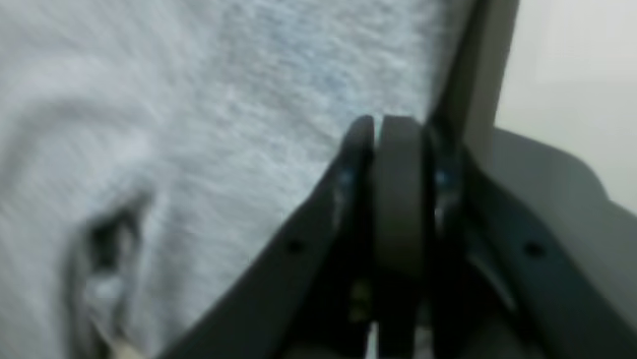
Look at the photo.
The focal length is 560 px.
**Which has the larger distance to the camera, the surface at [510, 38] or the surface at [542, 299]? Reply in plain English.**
Comparing the surface at [542, 299] and the surface at [510, 38], the more distant object is the surface at [510, 38].

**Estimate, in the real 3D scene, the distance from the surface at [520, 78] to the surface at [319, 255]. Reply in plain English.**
The 3D distance between the surface at [520, 78] and the surface at [319, 255] comes to 5.7cm.

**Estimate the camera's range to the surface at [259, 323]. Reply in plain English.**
The camera is separated from the surface at [259, 323] by 6.9cm.

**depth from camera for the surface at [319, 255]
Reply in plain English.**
Along the camera's viewing axis, the surface at [319, 255] is 8.0cm out.

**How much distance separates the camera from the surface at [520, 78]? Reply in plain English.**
Measured from the camera, the surface at [520, 78] is 10.6cm away.

